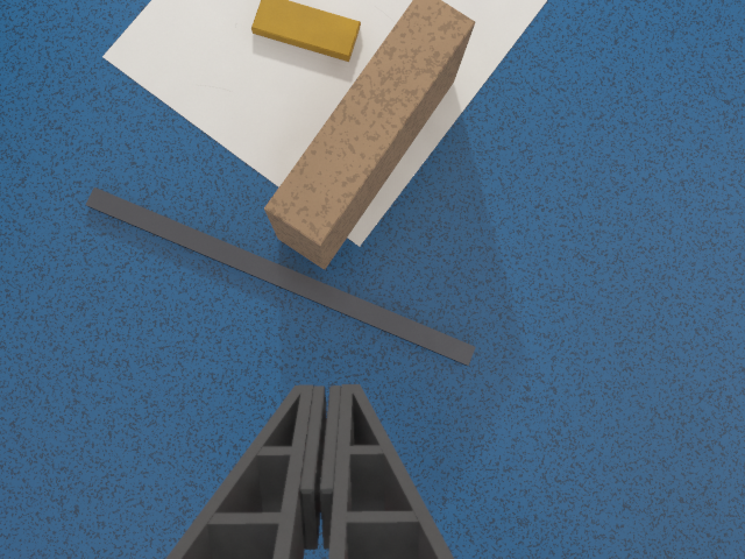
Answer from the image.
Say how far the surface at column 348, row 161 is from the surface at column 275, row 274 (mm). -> roughly 107 mm
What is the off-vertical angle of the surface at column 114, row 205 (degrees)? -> roughly 90 degrees
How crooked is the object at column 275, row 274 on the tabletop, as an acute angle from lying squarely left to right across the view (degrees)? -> roughly 23 degrees
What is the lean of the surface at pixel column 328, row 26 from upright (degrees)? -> roughly 90 degrees
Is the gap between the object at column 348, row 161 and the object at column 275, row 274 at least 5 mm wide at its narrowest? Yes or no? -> yes
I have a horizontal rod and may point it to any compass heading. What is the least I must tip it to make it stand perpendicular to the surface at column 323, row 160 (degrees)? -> roughly 90 degrees
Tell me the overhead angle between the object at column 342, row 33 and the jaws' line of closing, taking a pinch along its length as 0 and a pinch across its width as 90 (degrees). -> roughly 17 degrees
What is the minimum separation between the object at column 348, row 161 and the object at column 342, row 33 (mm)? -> roughly 31 mm
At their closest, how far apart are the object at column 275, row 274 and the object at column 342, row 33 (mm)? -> roughly 145 mm
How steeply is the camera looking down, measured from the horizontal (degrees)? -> roughly 81 degrees
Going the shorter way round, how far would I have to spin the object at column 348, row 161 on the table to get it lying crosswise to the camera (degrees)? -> roughly 56 degrees
